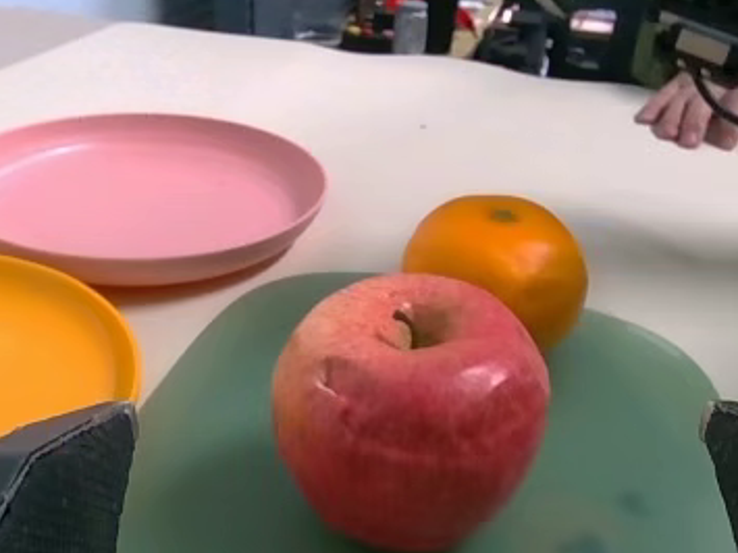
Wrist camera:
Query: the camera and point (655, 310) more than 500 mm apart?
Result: no
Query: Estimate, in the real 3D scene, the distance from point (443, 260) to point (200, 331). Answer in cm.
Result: 10.4 cm
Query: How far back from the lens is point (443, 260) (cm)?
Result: 31.1 cm
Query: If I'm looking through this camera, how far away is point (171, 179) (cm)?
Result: 47.0 cm
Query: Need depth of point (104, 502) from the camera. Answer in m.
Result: 0.088 m
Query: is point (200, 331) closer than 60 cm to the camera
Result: yes
